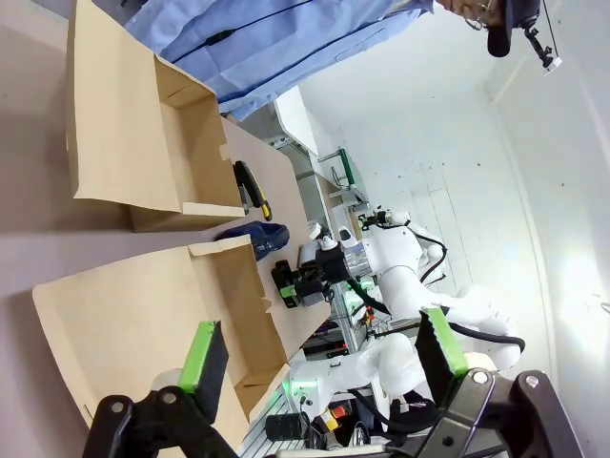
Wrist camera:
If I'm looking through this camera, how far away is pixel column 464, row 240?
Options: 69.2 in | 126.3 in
126.3 in

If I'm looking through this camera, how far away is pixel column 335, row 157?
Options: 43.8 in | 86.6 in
86.6 in

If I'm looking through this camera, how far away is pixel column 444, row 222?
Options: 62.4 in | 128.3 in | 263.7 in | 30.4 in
128.3 in

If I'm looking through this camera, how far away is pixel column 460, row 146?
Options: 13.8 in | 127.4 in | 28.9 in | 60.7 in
127.4 in

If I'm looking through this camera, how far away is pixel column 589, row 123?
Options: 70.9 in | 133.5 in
70.9 in

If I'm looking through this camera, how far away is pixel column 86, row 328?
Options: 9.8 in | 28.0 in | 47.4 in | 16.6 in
9.8 in

